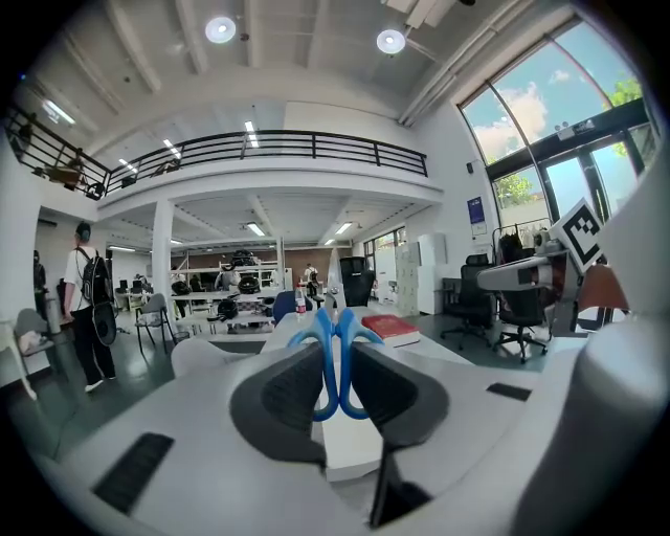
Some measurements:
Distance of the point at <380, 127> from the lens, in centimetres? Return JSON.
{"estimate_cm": 283.8}
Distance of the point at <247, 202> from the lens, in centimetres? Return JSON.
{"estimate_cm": 297.3}
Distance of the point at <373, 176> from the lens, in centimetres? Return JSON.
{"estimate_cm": 250.6}
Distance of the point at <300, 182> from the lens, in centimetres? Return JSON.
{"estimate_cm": 227.3}
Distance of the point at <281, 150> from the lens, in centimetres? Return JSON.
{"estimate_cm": 239.7}
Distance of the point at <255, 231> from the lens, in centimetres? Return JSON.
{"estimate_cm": 397.4}
